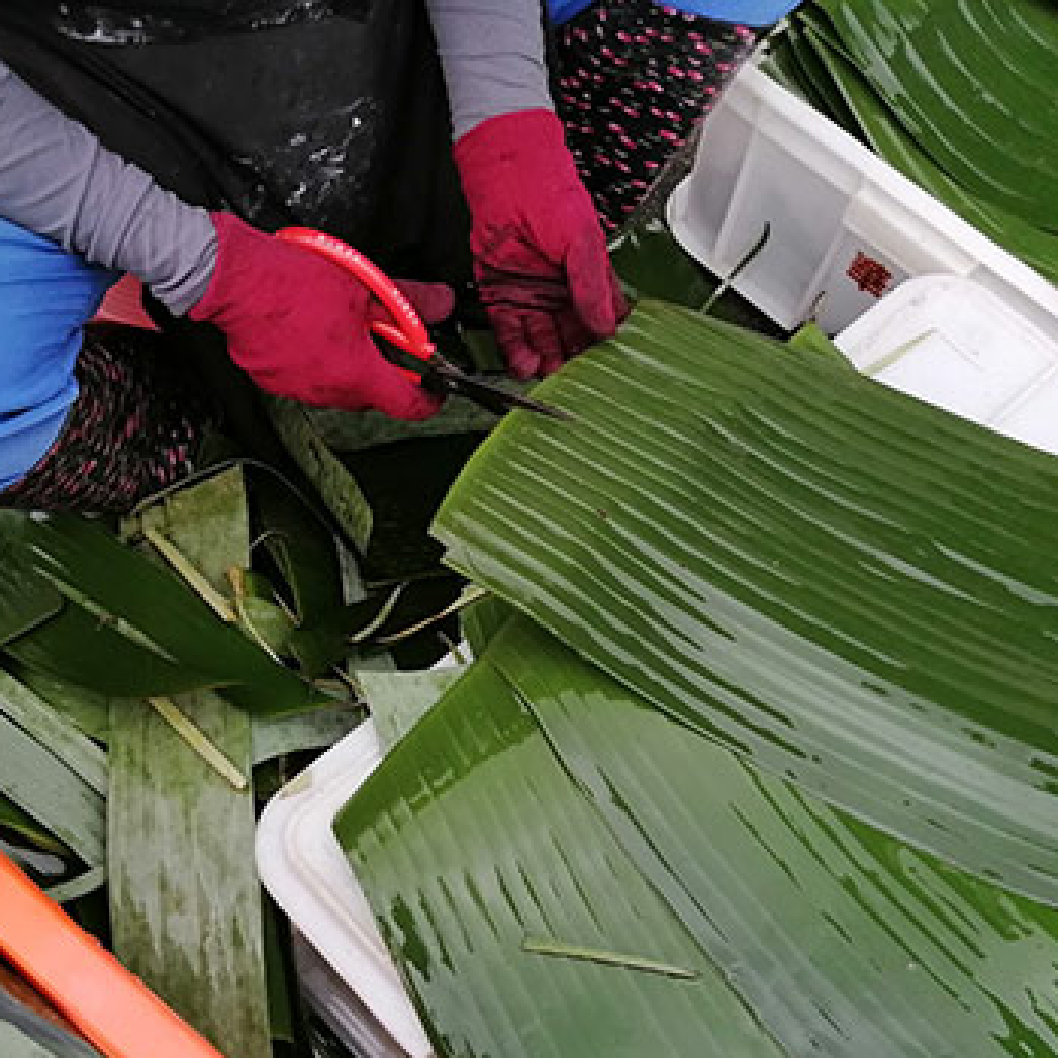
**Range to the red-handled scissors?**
100.0 centimetres

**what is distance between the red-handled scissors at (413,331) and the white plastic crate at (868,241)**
34.2 centimetres

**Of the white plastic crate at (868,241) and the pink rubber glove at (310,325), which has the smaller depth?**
the pink rubber glove

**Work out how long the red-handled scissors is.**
19.6 centimetres

